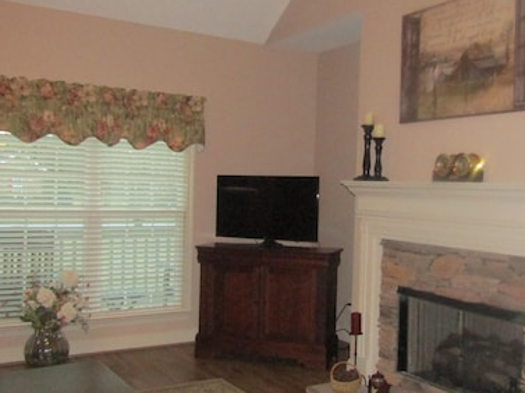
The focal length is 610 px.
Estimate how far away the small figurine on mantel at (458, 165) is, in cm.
357.4
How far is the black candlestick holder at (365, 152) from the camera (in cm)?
424.2
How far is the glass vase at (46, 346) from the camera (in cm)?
401.6
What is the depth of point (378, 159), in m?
4.164
